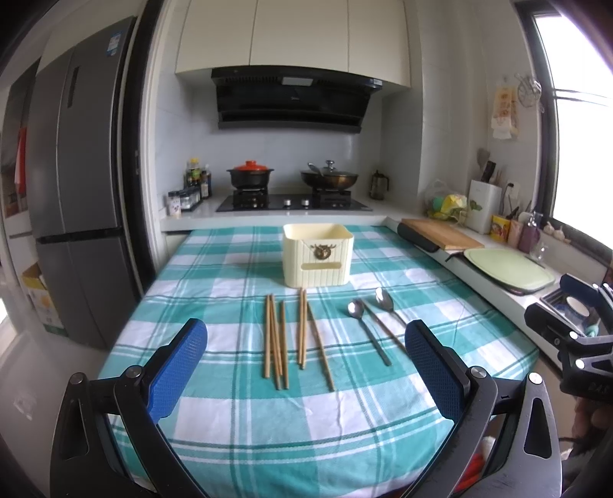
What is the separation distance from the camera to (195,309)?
0.462 metres

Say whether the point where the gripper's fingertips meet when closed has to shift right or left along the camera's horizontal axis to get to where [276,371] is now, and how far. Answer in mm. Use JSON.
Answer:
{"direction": "left", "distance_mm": 44}

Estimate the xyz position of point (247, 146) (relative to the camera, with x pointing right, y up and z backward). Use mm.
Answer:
(-359, 673, -1356)

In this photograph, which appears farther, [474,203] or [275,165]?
[275,165]

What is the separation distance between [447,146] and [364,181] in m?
0.645

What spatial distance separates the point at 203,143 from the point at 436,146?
1.382 m

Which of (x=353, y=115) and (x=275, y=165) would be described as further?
(x=275, y=165)

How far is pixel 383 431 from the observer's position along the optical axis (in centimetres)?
23.0

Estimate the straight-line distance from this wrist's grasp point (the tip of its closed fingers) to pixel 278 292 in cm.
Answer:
42.8

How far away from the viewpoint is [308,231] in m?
0.642

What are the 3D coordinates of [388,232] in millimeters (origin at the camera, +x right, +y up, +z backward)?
(371, 93, -1000)

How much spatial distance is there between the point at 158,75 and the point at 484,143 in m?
1.592

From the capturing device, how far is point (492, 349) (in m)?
0.339

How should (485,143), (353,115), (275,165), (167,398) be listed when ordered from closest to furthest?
(167,398) → (485,143) → (353,115) → (275,165)

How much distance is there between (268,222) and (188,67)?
911 millimetres

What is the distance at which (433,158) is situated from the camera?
1062 millimetres

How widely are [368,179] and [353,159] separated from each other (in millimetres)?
182

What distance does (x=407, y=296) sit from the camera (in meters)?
0.540

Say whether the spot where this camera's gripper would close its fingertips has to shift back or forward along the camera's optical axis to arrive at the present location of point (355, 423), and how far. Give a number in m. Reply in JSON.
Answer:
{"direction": "forward", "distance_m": 0.117}

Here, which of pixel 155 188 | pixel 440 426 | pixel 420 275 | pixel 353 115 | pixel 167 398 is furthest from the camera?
pixel 353 115

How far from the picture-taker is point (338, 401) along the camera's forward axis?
0.930ft

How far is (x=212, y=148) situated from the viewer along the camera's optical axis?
1314 mm

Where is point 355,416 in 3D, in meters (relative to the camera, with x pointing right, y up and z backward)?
(0.068, -0.217, -0.257)

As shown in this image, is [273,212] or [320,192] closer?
[273,212]

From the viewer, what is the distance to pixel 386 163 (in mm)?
1418

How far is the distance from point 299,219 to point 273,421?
826 mm

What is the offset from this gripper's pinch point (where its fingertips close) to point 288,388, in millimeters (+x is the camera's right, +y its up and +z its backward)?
(-23, -162, -175)
